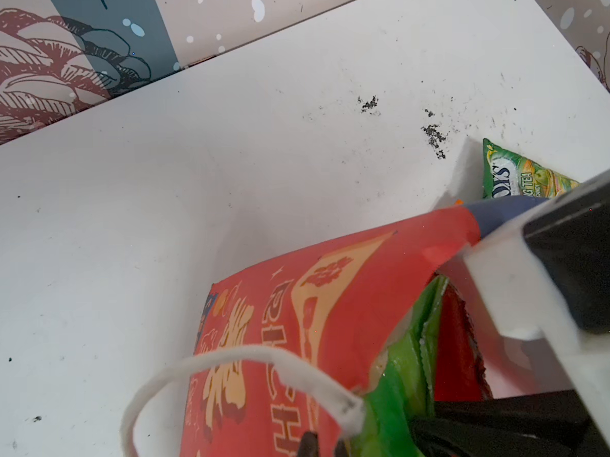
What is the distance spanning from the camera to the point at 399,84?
1.508ft

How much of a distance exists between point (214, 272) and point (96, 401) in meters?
0.151

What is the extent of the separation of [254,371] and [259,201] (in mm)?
273

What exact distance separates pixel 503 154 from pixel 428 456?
36.7 centimetres

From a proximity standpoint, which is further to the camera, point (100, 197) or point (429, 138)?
point (429, 138)

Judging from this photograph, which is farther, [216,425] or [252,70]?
[252,70]

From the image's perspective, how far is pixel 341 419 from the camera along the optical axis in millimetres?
77

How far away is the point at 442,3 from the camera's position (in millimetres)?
511

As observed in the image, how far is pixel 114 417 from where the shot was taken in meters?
0.314

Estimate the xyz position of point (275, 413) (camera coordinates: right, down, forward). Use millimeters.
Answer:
(-10, 58, 113)

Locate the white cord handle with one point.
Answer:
[202, 363]

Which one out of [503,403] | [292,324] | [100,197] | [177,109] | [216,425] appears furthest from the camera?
[177,109]

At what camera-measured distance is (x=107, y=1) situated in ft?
1.157

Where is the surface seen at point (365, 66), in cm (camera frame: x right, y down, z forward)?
(8.0, -19.7, 46.3)

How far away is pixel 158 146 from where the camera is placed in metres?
0.400

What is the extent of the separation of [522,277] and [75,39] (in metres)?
0.436

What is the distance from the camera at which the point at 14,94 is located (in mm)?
371

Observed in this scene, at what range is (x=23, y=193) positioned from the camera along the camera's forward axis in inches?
14.56
